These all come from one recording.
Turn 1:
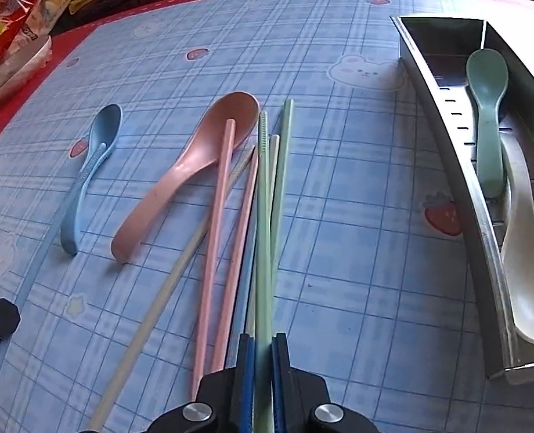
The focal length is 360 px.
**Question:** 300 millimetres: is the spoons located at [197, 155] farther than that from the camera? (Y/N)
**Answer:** N

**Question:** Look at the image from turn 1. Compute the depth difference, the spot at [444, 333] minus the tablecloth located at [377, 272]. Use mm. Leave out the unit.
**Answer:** -27

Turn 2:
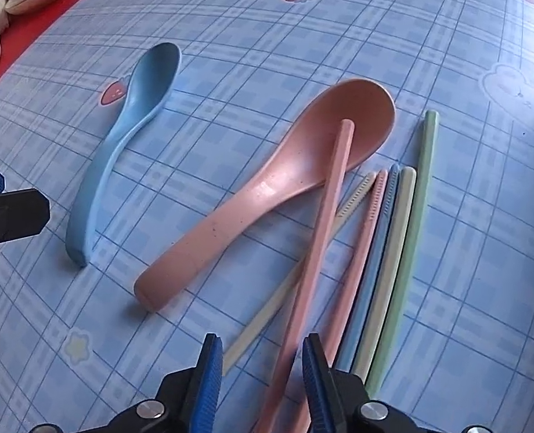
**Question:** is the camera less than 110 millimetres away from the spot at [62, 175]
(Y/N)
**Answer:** N

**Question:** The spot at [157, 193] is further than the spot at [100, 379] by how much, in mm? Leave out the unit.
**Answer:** 40

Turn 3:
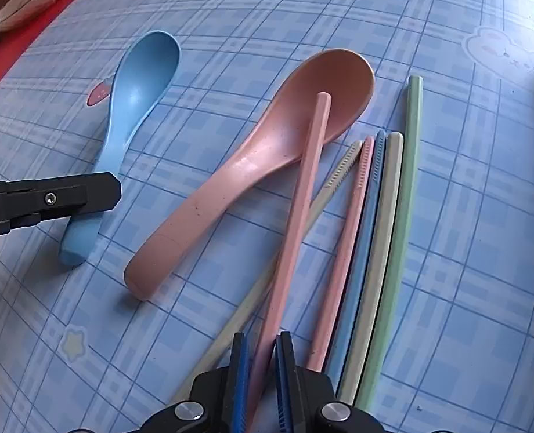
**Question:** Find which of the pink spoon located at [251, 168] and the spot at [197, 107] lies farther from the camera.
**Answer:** spot at [197, 107]

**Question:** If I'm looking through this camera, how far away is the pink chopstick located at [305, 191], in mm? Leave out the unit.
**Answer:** 142

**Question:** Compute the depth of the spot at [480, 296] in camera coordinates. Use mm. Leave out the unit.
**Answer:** 116

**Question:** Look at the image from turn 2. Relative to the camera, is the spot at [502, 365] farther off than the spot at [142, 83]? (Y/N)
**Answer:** N

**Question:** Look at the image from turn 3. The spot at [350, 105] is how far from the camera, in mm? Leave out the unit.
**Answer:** 152

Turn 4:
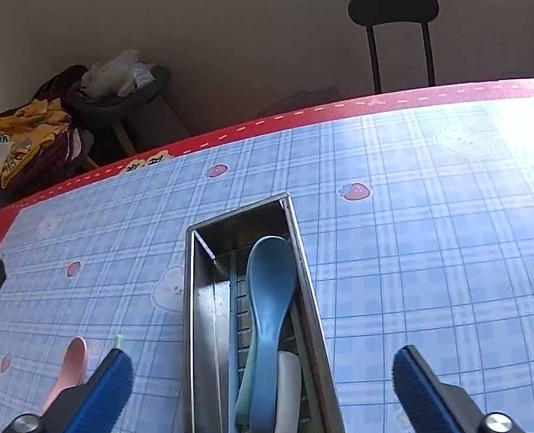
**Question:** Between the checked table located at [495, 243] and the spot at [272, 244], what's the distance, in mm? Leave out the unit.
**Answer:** 180

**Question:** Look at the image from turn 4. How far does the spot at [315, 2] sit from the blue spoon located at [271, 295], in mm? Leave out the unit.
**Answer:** 1007

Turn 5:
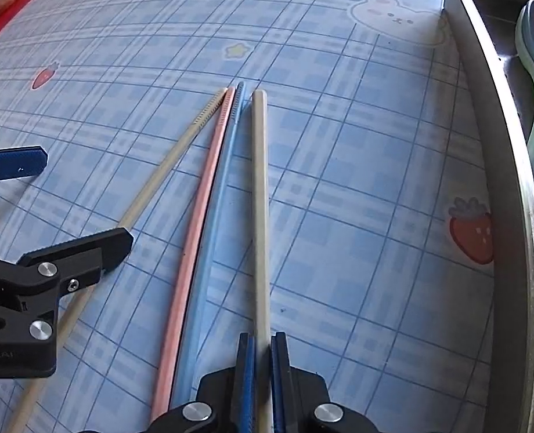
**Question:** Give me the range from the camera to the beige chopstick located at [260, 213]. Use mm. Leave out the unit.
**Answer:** 150

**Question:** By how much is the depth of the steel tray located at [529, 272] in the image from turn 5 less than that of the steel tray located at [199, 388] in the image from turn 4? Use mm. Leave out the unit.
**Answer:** 128

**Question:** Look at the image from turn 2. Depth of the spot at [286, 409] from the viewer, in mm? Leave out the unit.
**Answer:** 121

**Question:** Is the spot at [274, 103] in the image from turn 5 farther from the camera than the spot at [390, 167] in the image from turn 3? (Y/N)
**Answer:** Y

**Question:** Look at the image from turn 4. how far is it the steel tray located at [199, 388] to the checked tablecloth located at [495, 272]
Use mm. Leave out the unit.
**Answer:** 229

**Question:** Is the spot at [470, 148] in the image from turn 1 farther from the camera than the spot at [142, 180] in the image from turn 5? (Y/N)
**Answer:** Y

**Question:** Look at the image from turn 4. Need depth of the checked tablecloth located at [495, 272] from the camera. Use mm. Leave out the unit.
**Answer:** 227

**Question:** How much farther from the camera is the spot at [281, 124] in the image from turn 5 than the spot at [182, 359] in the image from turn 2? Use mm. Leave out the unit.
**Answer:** 32

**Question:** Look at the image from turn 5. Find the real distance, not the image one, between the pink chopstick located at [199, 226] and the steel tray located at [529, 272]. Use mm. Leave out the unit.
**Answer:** 127

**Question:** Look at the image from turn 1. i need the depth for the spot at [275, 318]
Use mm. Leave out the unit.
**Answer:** 178

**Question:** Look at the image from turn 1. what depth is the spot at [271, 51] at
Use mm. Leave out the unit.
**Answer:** 328

